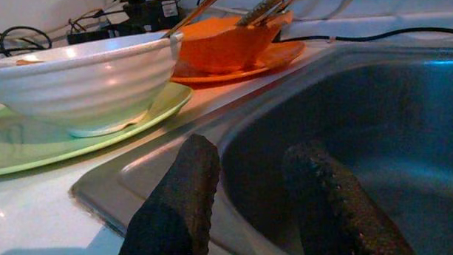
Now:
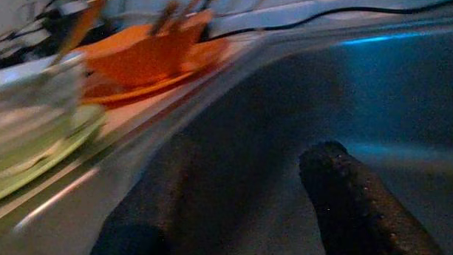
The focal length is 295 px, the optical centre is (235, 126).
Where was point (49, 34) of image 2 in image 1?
[131, 15]
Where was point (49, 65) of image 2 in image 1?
[160, 38]
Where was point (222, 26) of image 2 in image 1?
[294, 31]
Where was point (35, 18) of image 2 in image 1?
[120, 1]
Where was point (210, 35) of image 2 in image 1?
[281, 38]
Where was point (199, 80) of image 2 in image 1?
[272, 77]
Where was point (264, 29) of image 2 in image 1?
[337, 38]
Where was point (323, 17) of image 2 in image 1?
[402, 34]
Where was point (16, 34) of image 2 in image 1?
[104, 12]
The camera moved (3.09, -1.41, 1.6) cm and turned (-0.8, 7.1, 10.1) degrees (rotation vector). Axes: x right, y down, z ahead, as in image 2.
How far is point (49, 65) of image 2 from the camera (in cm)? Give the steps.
In image 1: (160, 38)
Lens distortion: small
With the camera's turn undone = (160, 38) rotated by (0.8, -7.1, -10.1) degrees = (104, 48)
Shift in x = 104 - 49 = 55 px
Pixels from centre = 104 - 235 = -131 px
Depth = (focal length · move right - pixels from centre · move ahead) / shift = (295 · 3.09 - (-131) · 1.6) / 55 = (911.55 - (-209.6)) / 55 = 1121.15 / 55 = 20.4 cm
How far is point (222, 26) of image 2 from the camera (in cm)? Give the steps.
In image 1: (294, 31)
Lens distortion: small
With the camera's turn undone = (294, 31) rotated by (0.8, -7.1, -10.1) degrees = (239, 22)
Shift in x = 239 - 222 = 17 px
Pixels from centre = 239 - 235 = 4 px
Depth = (focal length · move right - pixels from centre · move ahead) / shift = (295 · 3.09 - 4 · 1.6) / 17 = (911.55 - 6.4) / 17 = 905.15 / 17 = 53.2 cm
